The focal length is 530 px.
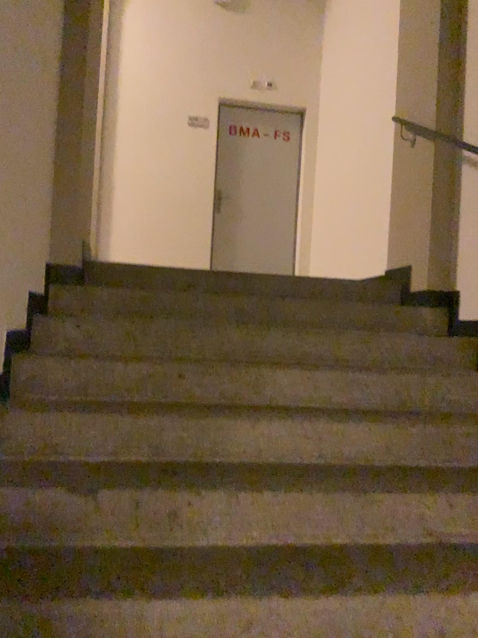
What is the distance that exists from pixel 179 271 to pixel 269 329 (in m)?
0.64

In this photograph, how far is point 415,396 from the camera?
7.64 ft

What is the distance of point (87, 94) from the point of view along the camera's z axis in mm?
2777

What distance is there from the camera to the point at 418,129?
318 centimetres

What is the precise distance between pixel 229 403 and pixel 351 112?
130 inches

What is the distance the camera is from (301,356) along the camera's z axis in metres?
2.48

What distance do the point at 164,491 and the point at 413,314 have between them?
1832 mm

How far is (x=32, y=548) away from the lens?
1.42 metres

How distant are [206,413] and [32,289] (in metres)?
0.87

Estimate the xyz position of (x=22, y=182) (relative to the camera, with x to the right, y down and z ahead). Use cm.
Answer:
(-79, -48, 196)

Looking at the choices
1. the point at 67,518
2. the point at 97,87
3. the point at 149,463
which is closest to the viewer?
the point at 67,518

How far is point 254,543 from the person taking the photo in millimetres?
1549

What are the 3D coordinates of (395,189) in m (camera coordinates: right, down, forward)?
(1.00, -0.77, 3.37)

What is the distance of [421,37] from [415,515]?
2.84 meters

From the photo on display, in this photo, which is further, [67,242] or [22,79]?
[67,242]

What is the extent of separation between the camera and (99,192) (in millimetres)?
3285

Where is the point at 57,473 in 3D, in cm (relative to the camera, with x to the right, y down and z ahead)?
(-56, 50, 164)

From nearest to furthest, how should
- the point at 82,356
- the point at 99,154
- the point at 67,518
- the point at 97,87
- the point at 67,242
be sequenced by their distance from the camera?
the point at 67,518, the point at 82,356, the point at 67,242, the point at 97,87, the point at 99,154

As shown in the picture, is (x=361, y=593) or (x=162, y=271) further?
(x=162, y=271)

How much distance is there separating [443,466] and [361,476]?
0.34 m

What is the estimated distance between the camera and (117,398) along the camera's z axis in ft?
6.66

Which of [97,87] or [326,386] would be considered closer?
[326,386]

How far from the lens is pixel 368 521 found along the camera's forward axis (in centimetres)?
162
